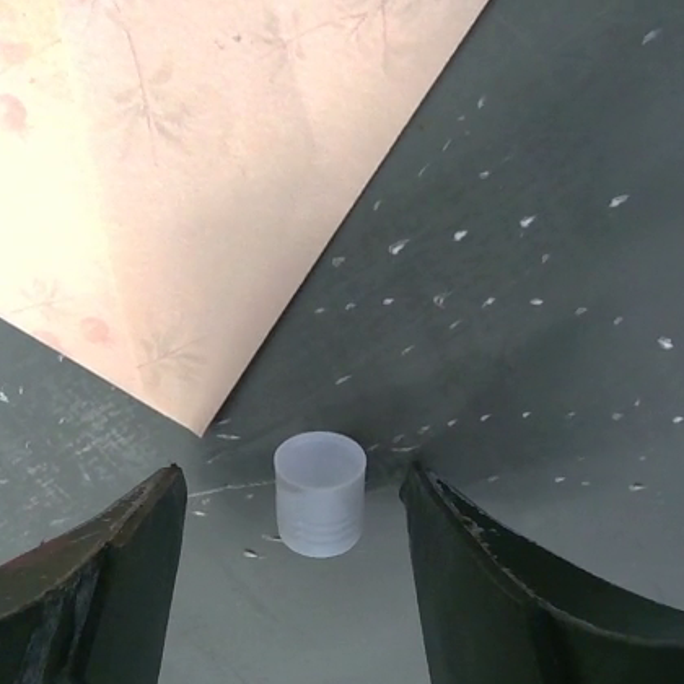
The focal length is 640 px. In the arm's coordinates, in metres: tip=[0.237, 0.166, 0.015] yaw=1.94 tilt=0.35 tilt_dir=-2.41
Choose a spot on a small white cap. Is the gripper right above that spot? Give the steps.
Small white cap: at (321, 466)
Where the gripper would land: (296, 481)
Error right in the image ≈ 0.007 m
Error up in the image ≈ 0.009 m
Image right, in the arm's axes = (cos(yaw), sin(yaw)) = (cos(1.94), sin(1.94)) = (-0.361, 0.933)
Image up, in the arm's axes = (-sin(yaw), cos(yaw)) = (-0.933, -0.361)
Move = error right * image right + error up * image up = 0.007 * (-0.361, 0.933) + 0.009 * (-0.933, -0.361) = (-0.011, 0.003) m
Goal = tip + move = (0.237, 0.166) + (-0.011, 0.003) = (0.226, 0.169) m
Length of the move = sqrt((-0.011)^2 + 0.003^2) = 0.011 m
Lined up (within 0.02 m)? 0.011 < 0.02, so yes
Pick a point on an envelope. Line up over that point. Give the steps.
Envelope: at (126, 173)
Where the gripper would land: (296, 481)
Error right in the image ≈ -0.033 m
Error up in the image ≈ 0.067 m
Image right, in the arm's axes = (cos(yaw), sin(yaw)) = (cos(1.94), sin(1.94)) = (-0.361, 0.933)
Image up, in the arm's axes = (-sin(yaw), cos(yaw)) = (-0.933, -0.361)
Move = error right * image right + error up * image up = -0.033 * (-0.361, 0.933) + 0.067 * (-0.933, -0.361) = (-0.051, -0.055) m
Goal = tip + move = (0.237, 0.166) + (-0.051, -0.055) = (0.186, 0.111) m
Length of the move = sqrt((-0.051)^2 + (-0.055)^2) = 0.075 m
Lined up before moving (within 0.02 m)? 0.075 >= 0.02, so no
